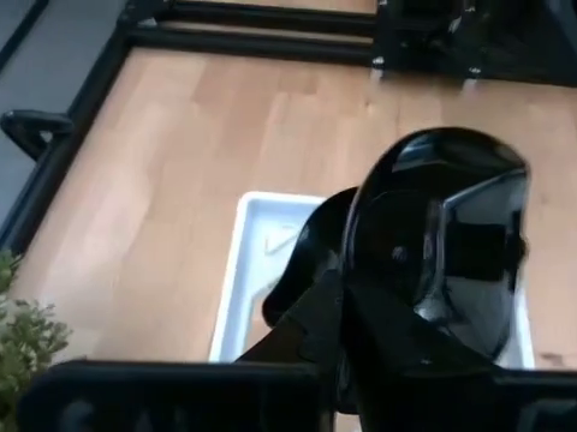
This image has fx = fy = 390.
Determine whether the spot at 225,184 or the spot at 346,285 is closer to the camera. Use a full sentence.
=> Comparing the spot at 225,184 with the spot at 346,285, the nearer to the camera is the spot at 346,285.
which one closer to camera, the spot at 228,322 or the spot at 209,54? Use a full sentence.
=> Between the spot at 228,322 and the spot at 209,54, the lens is nearest to the spot at 228,322.
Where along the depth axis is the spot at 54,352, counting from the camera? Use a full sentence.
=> From the viewpoint of this photo, the spot at 54,352 is 20.6 centimeters away.
